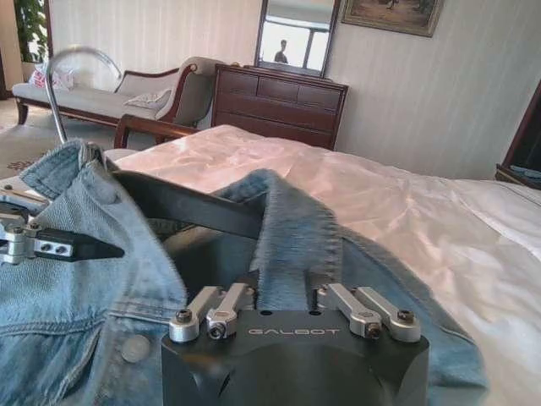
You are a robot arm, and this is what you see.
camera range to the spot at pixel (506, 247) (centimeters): 74
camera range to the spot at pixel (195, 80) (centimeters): 290
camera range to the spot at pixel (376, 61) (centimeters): 300
